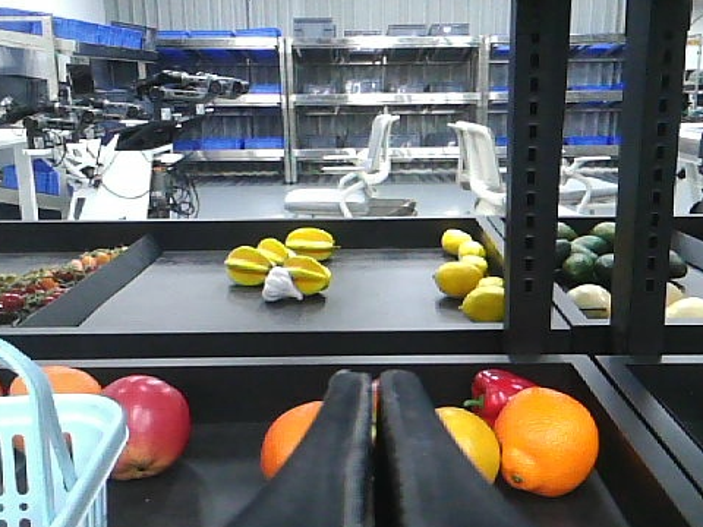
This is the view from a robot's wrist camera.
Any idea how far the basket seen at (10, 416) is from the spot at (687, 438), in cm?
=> They're about 54.7 cm apart.
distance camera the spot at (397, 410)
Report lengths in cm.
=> 10.0 cm from the camera.
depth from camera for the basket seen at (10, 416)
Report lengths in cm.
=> The camera is 52.2 cm from the basket seen at (10, 416).
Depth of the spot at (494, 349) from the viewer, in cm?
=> About 91.1 cm from the camera.
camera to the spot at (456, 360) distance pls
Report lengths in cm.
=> Roughly 82.0 cm from the viewpoint.
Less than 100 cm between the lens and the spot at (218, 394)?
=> Yes.
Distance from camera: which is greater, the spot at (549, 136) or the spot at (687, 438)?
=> The spot at (549, 136), I'd say.
